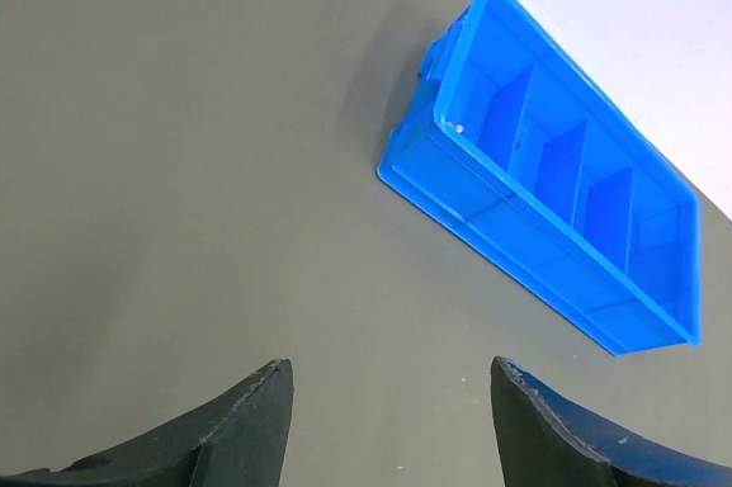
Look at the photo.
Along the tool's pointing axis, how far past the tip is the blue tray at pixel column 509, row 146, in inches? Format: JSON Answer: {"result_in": 11.5}
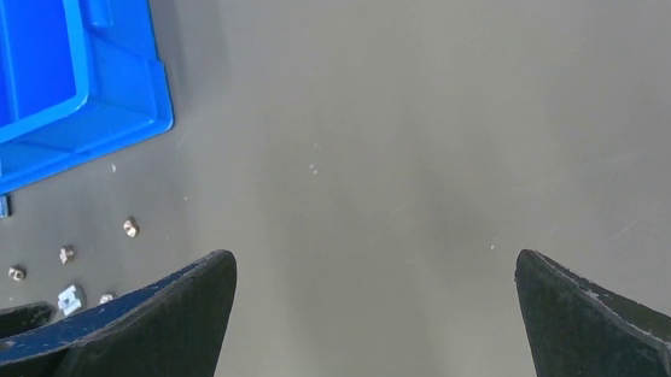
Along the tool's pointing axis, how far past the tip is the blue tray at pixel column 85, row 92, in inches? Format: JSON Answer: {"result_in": 6.2}
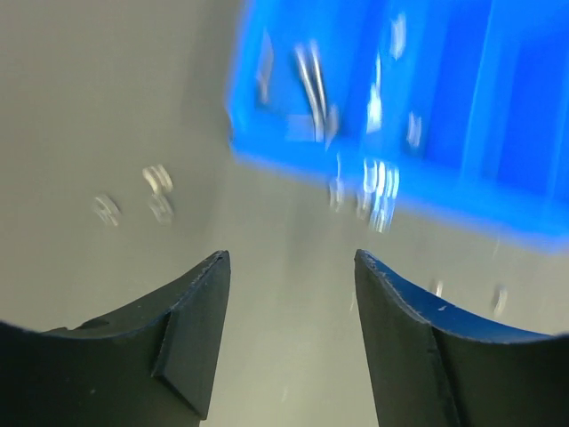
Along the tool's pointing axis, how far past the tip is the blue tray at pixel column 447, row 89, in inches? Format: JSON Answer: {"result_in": 7.4}
